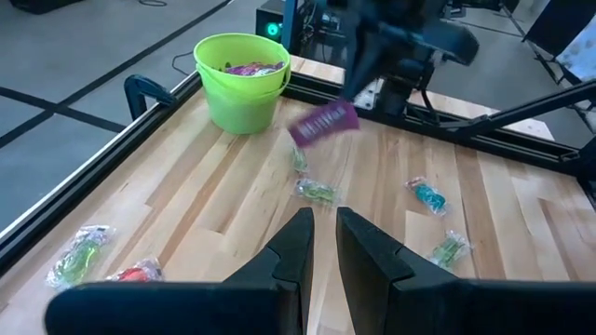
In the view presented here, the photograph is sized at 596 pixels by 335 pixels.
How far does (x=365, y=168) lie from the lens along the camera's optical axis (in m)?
0.489

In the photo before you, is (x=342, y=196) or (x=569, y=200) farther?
(x=569, y=200)

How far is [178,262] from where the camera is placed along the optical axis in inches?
13.27

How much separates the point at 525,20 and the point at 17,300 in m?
5.812

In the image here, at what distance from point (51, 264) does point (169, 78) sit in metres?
2.152

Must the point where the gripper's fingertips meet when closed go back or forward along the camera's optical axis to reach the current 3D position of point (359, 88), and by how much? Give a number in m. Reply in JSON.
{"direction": "forward", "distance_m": 0.210}

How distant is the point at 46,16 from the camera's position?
103.75 inches

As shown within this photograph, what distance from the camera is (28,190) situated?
4.462 feet

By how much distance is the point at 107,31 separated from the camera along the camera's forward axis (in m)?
2.606

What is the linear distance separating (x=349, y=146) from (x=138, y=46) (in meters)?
2.637

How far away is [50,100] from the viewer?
1.847 metres

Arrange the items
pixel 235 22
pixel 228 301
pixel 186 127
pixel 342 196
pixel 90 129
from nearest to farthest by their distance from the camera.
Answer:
pixel 228 301
pixel 342 196
pixel 186 127
pixel 90 129
pixel 235 22

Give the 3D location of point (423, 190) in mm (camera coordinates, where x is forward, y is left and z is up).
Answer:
(461, -189, -31)

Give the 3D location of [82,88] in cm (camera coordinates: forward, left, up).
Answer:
(197.3, 143.8, 53.7)

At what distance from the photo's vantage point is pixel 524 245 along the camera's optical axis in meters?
0.421

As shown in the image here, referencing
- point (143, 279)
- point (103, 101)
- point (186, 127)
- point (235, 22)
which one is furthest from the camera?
point (235, 22)

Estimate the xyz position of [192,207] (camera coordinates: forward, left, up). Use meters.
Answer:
(0.390, 0.139, -0.049)

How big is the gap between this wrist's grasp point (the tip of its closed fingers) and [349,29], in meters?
0.253

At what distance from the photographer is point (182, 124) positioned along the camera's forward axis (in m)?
0.503

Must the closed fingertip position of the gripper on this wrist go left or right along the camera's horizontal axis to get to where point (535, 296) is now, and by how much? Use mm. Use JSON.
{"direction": "right", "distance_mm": 18}

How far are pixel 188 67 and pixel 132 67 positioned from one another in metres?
0.399

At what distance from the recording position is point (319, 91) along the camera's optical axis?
24.72 inches

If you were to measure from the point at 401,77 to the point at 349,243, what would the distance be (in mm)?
493

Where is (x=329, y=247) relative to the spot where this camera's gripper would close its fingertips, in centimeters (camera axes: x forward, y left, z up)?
(26.7, -2.6, -7.8)

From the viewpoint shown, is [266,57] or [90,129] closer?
[266,57]

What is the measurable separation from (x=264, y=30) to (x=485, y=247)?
2.014 metres

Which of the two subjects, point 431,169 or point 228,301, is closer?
point 228,301
